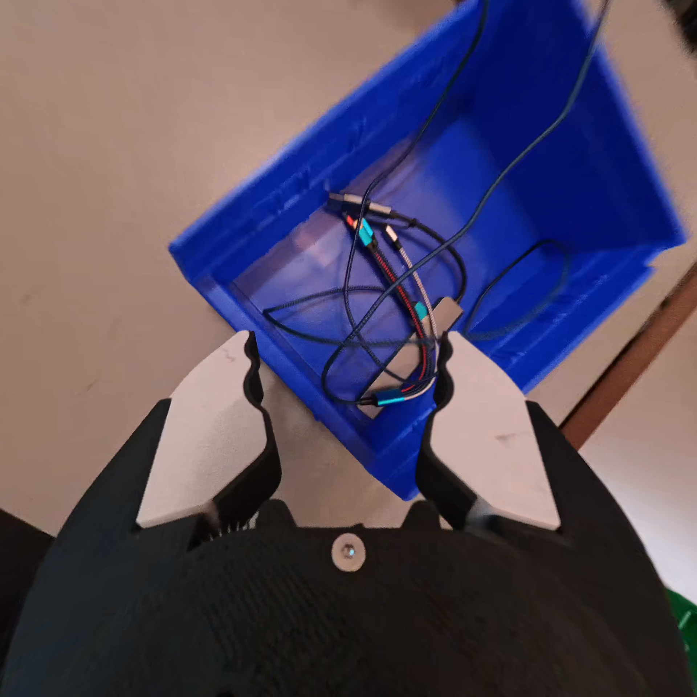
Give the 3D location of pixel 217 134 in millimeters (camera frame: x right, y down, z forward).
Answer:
(-106, -174, 238)

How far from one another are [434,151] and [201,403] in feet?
0.98

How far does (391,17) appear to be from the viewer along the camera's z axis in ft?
0.82

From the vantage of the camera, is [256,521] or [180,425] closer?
[256,521]

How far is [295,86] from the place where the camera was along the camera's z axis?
0.24 m

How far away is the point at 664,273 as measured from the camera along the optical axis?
34.0 centimetres

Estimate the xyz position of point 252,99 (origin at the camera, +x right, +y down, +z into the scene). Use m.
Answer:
(-0.079, -0.203, 0.239)

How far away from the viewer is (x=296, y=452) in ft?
0.93

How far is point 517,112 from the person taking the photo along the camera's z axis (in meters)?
0.24

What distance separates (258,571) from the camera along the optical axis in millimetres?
48

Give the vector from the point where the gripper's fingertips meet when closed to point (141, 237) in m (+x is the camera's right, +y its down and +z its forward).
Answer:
(-0.168, -0.082, 0.092)

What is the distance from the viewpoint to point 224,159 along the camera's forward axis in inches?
9.49

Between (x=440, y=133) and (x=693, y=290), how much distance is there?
357 millimetres

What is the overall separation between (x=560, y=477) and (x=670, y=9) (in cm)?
193.7

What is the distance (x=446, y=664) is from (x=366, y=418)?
24.9 cm

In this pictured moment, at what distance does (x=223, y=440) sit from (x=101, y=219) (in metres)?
0.26

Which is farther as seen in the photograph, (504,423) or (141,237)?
(141,237)

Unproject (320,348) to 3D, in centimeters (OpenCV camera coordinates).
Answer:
(-2.7, 0.0, 27.6)

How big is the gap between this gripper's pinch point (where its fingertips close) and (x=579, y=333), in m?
0.18

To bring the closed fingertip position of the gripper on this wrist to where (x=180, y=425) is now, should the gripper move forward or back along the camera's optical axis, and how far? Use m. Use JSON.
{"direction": "back", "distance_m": 0.066}

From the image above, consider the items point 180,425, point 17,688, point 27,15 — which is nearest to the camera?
point 17,688

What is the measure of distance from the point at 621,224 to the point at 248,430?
12.48 inches

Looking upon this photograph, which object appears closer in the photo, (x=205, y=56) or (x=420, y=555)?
(x=420, y=555)

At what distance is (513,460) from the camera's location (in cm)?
7.0

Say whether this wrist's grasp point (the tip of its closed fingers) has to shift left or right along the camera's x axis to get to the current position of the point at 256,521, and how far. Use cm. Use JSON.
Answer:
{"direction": "left", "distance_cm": 1.8}

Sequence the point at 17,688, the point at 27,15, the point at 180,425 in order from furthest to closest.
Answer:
1. the point at 27,15
2. the point at 180,425
3. the point at 17,688

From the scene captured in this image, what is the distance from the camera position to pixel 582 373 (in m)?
0.34
